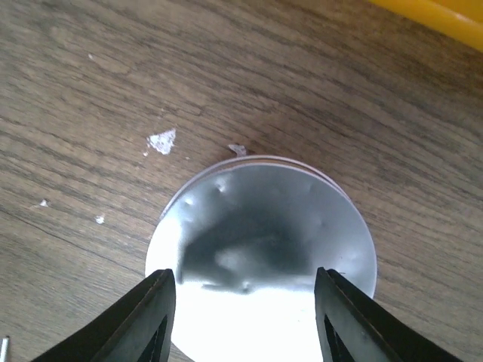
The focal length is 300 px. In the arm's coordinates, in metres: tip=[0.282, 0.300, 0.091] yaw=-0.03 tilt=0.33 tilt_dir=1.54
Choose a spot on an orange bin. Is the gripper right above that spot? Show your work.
Orange bin: pixel (456, 18)
Going straight down, the gripper lands at: (244, 278)
Gap right in the picture ≈ 0.090 m
Gap up in the picture ≈ 0.100 m
Picture right, in the arm's axes = (cos(yaw), sin(yaw)) = (cos(-0.03), sin(-0.03)) = (1.000, -0.030)
Picture up, in the arm's axes = (-sin(yaw), cos(yaw)) = (0.030, 1.000)
Move = gap right × picture right + gap up × picture up = 0.090 × (1.000, -0.030) + 0.100 × (0.030, 1.000) = (0.093, 0.097) m
Target = tip + move = (0.282, 0.300) + (0.093, 0.097) = (0.375, 0.397) m
Length of the move = √(0.093² + 0.097²) = 0.134 m
Lined up (within 0.02 m)? 0.134 ≥ 0.02, so no
